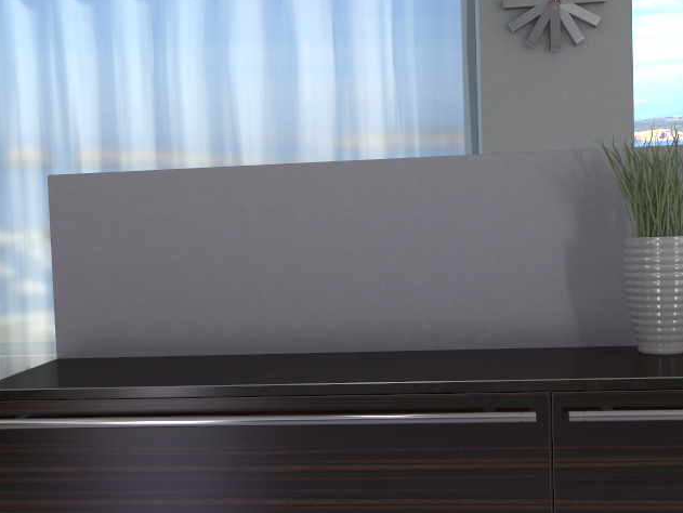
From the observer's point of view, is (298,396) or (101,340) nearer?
(298,396)

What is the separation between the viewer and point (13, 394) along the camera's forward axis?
182cm

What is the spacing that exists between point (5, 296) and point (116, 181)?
3.36 m

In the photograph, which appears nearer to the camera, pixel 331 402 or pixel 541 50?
pixel 331 402

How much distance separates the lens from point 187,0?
521 centimetres

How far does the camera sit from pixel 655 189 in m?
2.13

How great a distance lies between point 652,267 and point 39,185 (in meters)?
3.99

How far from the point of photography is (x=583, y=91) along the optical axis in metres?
5.03

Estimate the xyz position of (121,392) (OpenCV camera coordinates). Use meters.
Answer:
(-0.42, 0.26, 1.80)

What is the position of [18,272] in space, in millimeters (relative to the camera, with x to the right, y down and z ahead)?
(-1826, 88, 5328)

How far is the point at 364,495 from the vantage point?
1.78 m

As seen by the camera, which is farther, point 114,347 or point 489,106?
point 489,106

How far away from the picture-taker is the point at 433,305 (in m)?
2.24

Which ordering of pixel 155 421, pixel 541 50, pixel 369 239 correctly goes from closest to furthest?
pixel 155 421 → pixel 369 239 → pixel 541 50

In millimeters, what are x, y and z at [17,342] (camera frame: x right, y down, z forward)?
(-1841, 488, 5339)

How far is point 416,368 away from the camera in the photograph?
1.95 m

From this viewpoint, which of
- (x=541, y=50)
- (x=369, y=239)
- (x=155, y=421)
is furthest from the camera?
(x=541, y=50)

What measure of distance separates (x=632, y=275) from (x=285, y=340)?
784mm

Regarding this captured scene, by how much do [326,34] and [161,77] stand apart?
0.93 m

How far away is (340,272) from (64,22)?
144 inches

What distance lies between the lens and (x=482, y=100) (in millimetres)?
5065

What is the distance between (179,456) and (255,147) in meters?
3.53

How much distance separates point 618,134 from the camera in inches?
198
